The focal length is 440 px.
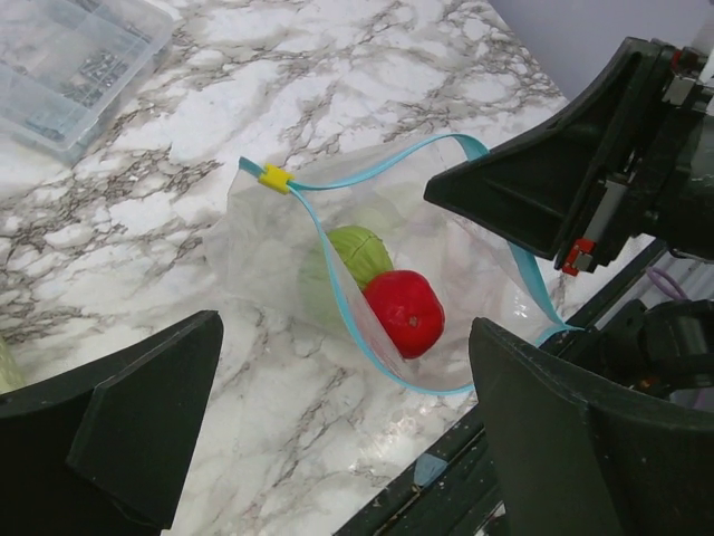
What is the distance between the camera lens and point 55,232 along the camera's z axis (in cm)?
40.7

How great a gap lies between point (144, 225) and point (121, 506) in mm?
395

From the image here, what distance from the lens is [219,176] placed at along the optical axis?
47.7 centimetres

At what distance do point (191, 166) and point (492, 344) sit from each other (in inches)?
17.09

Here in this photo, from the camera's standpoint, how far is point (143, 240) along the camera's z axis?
0.43 metres

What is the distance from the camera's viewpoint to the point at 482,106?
25.26 inches

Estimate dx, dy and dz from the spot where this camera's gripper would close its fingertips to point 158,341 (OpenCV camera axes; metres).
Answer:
(-0.047, -0.001, -0.035)

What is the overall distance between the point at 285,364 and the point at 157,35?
0.39 meters

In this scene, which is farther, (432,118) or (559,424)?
(432,118)

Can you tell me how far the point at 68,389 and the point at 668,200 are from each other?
218mm

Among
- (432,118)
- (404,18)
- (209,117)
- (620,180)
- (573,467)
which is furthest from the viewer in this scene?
(404,18)

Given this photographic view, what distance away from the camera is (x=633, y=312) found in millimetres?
578

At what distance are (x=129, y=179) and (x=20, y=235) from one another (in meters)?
0.11

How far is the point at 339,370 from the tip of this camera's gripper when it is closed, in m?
0.31

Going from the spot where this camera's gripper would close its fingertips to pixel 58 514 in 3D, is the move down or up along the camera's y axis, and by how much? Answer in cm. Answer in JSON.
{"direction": "down", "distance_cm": 2.2}

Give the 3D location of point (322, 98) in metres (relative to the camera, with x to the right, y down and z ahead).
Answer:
(-0.047, -0.223, 0.557)

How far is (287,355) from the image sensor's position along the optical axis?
1.425 feet

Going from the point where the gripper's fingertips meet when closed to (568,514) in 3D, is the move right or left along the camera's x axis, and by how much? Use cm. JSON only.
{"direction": "right", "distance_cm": 4.4}

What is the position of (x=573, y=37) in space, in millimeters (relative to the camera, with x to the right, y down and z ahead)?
(337, -371, 681)

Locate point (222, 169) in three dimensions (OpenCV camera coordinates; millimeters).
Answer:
(-152, -115, 481)

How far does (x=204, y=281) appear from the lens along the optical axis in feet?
1.42

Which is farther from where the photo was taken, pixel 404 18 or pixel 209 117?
pixel 404 18

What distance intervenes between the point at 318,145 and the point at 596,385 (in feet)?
1.60

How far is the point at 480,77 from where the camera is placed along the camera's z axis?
0.66 metres

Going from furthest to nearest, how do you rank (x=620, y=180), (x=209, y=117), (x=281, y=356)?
(x=209, y=117) → (x=281, y=356) → (x=620, y=180)

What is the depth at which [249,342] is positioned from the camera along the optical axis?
1.401ft
